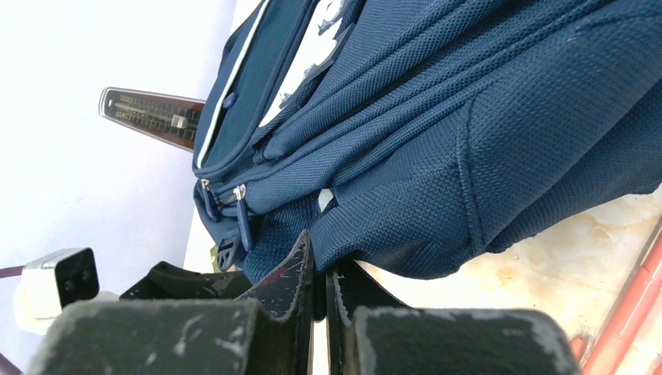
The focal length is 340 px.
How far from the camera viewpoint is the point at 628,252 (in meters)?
0.18

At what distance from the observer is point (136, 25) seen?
618 millimetres

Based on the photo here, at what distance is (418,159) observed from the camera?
111 millimetres

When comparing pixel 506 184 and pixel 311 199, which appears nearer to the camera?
pixel 506 184

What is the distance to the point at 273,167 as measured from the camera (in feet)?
0.60

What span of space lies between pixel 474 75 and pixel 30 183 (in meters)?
0.70

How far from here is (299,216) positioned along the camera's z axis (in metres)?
0.18

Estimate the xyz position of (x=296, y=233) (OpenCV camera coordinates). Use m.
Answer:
(-0.019, 0.024, 0.181)

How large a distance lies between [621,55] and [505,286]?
0.17m

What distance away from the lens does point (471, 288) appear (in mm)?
238

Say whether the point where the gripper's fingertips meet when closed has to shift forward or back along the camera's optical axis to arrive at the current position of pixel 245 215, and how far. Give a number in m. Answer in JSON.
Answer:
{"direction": "forward", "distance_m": 0.046}

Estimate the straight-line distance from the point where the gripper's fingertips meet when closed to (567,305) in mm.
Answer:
156

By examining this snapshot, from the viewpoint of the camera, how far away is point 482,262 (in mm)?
235

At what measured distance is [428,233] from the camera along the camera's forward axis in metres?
0.11

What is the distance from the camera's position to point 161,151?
0.67 m

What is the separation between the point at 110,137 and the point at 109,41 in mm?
169

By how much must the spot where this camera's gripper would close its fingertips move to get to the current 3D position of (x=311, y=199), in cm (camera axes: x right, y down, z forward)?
(-0.6, -1.6, 2.1)

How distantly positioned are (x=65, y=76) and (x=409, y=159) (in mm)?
678

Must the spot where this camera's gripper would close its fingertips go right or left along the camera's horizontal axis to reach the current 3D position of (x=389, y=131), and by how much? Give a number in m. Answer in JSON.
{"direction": "right", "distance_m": 0.026}

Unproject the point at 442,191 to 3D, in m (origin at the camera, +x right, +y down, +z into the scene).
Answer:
(0.034, 0.000, 0.105)

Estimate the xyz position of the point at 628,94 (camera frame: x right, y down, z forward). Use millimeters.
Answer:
(84, -27, 94)

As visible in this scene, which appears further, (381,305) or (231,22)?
(231,22)

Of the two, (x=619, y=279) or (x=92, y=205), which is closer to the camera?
(x=619, y=279)

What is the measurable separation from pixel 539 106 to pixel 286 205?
12.2cm

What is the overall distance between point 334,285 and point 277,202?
0.304 feet

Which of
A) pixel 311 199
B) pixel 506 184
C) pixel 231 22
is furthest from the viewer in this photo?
pixel 231 22

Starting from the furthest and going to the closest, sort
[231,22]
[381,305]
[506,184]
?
[231,22], [506,184], [381,305]
